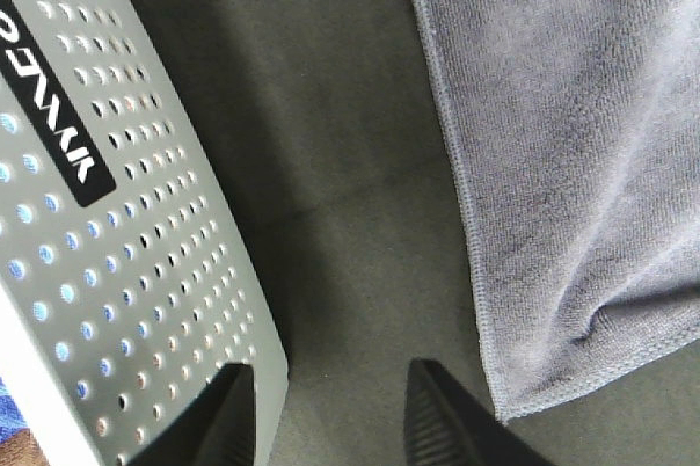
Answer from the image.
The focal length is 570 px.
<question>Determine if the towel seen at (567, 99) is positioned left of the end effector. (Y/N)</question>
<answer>N.</answer>
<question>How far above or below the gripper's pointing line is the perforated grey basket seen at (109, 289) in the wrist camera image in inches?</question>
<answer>up 0.4</answer>
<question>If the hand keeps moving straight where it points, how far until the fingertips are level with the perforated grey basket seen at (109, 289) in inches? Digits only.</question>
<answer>1.4</answer>
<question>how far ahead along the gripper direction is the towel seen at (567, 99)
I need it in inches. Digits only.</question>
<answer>5.1</answer>
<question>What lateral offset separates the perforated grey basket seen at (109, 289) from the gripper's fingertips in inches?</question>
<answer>left 2.2</answer>
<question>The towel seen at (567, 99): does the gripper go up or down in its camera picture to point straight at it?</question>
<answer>up</answer>
